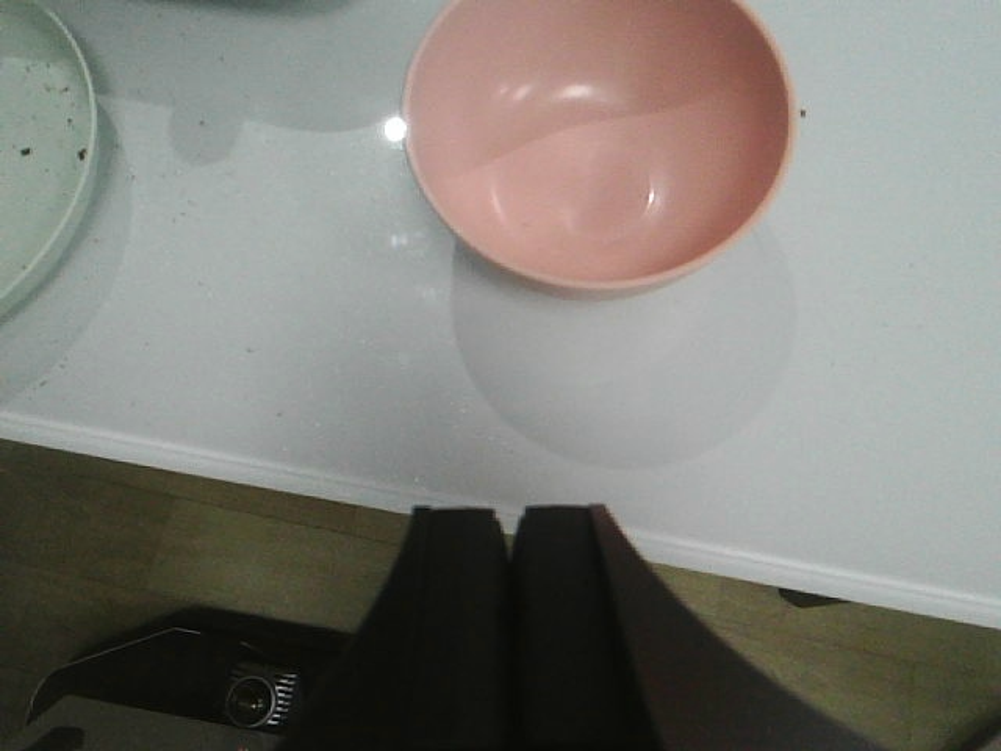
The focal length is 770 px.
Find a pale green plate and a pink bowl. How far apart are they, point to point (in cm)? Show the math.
Pale green plate: pixel (47, 89), depth ~ 34.3 cm
Pink bowl: pixel (596, 141), depth ~ 32.1 cm
Gap across the image ~ 24.1 cm
Depth gap = 34.3 - 32.1 = 2.2 cm
Total distance = sqrt(gap across the image**2 + depth gap**2) = sqrt(24.1**2 + 2.2**2) = 24.2 cm
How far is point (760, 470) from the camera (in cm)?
28.8
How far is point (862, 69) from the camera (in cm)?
33.6
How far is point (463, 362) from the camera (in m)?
0.30
